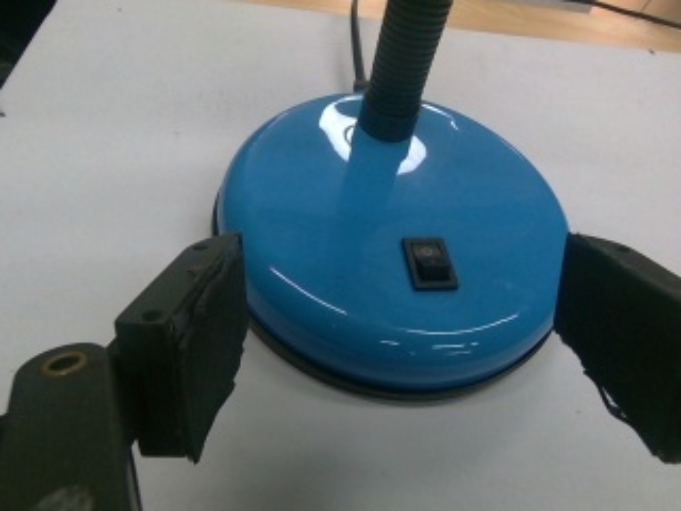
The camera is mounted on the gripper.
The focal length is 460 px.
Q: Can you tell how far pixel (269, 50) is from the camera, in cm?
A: Maybe 26.6 centimetres.
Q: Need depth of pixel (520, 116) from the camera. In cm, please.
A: Looks like 26.0 centimetres.
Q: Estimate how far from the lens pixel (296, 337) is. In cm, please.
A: The camera is 14.5 centimetres from pixel (296, 337).
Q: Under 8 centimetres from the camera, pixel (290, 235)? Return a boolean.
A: False
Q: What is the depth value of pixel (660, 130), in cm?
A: About 27.2 centimetres.
